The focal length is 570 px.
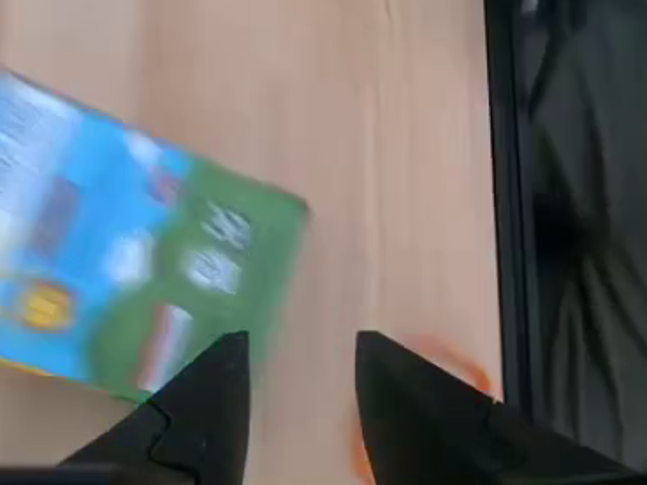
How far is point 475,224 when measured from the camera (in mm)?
244

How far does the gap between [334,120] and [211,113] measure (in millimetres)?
49

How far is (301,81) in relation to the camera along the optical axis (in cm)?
21.9

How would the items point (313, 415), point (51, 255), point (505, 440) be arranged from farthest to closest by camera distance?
point (313, 415) → point (51, 255) → point (505, 440)

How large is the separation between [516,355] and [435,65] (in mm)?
125

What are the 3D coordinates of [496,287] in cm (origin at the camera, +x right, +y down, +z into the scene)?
(7.0, 1.9, 24.4)

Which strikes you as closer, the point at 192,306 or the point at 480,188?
the point at 192,306

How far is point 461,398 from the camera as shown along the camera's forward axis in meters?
0.078

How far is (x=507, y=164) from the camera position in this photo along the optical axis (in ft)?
0.845

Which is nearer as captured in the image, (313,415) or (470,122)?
(313,415)

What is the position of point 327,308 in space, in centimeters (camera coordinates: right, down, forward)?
(0.1, 2.4, 20.8)

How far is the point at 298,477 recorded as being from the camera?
192mm

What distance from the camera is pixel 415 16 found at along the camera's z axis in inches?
9.79

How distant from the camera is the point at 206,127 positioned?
19.8 centimetres

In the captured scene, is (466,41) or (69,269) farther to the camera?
(466,41)

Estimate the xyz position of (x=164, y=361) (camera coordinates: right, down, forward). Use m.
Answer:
(-0.044, 0.033, 0.153)

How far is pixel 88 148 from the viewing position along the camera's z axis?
0.154m

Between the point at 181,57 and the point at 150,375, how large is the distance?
0.370ft

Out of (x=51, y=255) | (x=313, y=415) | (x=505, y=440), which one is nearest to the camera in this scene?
(x=505, y=440)

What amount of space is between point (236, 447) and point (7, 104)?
11.7 centimetres

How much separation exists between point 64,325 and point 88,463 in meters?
0.096

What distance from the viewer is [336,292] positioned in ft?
0.690

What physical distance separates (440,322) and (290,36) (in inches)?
4.91
